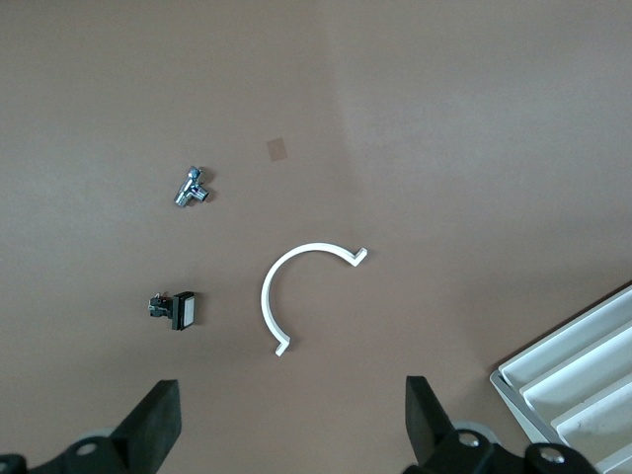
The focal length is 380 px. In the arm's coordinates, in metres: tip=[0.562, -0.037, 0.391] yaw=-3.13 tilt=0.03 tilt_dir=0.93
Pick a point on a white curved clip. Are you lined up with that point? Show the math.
White curved clip: pixel (352, 259)
Going straight down, the gripper lands at: (317, 253)
Gap right in the image ~ 0.050 m
Gap up in the image ~ -0.006 m
Image right, in the arm's axes = (cos(yaw), sin(yaw)) = (cos(-3.13), sin(-3.13)) = (-1.000, -0.012)
Image up, in the arm's axes = (-sin(yaw), cos(yaw)) = (0.012, -1.000)
Move = gap right * image right + gap up * image up = 0.050 * (-1.000, -0.012) + (-0.006) * (0.012, -1.000) = (-0.050, 0.005) m
Target = tip + move = (0.562, -0.037) + (-0.050, 0.005) = (0.512, -0.032) m
Distance to move = sqrt((-0.050)**2 + 0.005**2) = 0.050 m
Lined up (within 0.02 m)? 0.050 >= 0.02, so no
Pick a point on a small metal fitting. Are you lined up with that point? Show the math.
Small metal fitting: pixel (192, 188)
Going straight down, the gripper lands at: (317, 253)
Gap right in the image ~ -0.174 m
Gap up in the image ~ 0.099 m
Image right, in the arm's axes = (cos(yaw), sin(yaw)) = (cos(-3.13), sin(-3.13)) = (-1.000, -0.012)
Image up, in the arm's axes = (-sin(yaw), cos(yaw)) = (0.012, -1.000)
Move = gap right * image right + gap up * image up = -0.174 * (-1.000, -0.012) + 0.099 * (0.012, -1.000) = (0.175, -0.097) m
Target = tip + move = (0.562, -0.037) + (0.175, -0.097) = (0.737, -0.134) m
Distance to move = sqrt(0.175**2 + (-0.097)**2) = 0.200 m
Lined up (within 0.02 m)? 0.200 >= 0.02, so no
